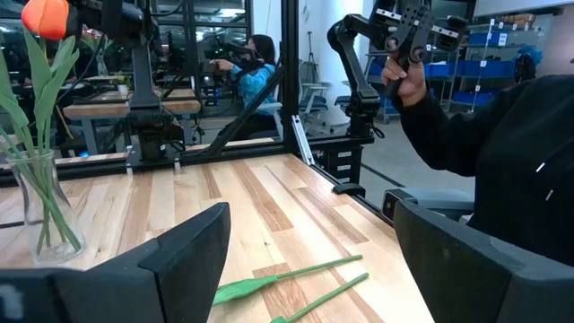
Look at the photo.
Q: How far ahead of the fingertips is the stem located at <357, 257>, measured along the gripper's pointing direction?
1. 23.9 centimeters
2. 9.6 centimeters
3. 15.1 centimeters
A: 1
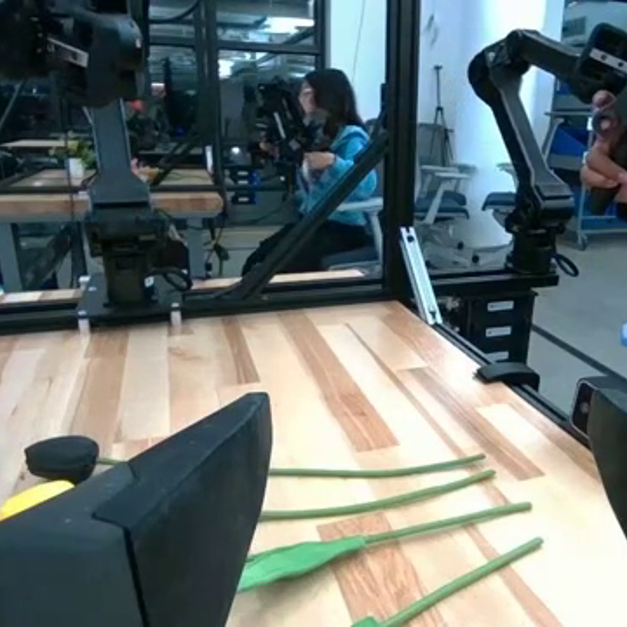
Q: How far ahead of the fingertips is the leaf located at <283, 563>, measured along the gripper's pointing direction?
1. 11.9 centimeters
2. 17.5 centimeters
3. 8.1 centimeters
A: 2
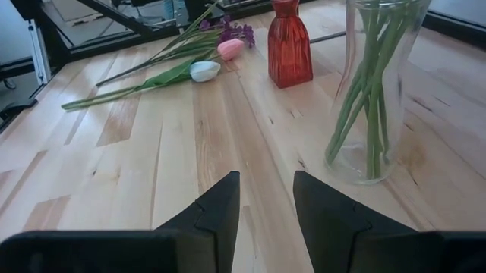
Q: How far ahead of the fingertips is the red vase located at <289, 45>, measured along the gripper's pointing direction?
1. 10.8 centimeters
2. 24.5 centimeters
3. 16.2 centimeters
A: 2
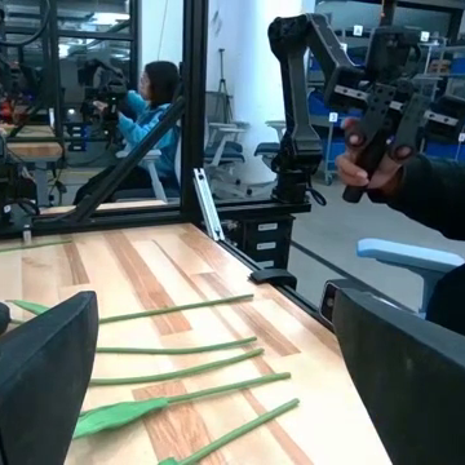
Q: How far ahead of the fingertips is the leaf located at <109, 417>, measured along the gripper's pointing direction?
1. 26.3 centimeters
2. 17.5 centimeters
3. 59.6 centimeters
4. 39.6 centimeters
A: 2
